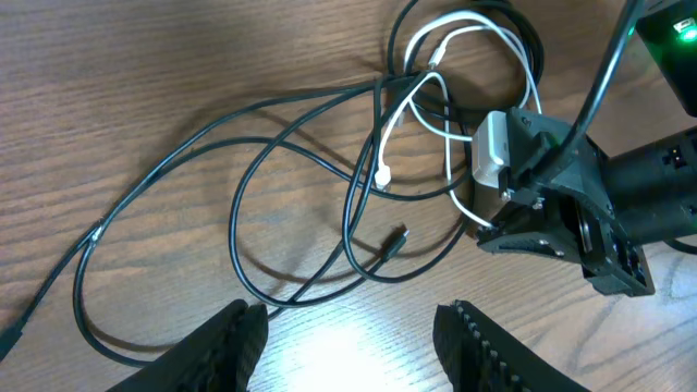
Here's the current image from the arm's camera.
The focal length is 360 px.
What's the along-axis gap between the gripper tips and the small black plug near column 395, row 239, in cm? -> About 17.8 cm along the axis.
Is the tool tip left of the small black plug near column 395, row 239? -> yes
